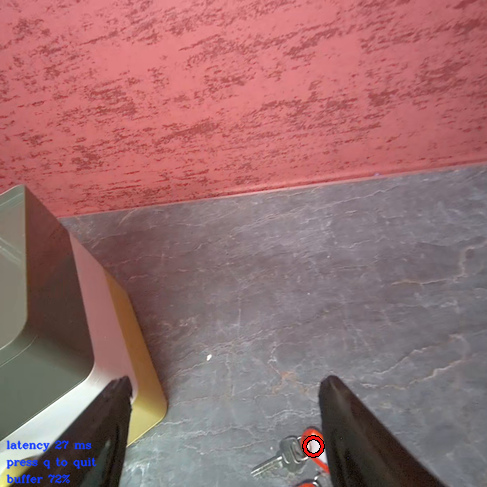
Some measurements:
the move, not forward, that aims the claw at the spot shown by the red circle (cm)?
Right by 8.8 centimeters, down by 19.6 centimeters.
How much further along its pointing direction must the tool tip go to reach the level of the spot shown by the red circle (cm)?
9.0 centimeters.
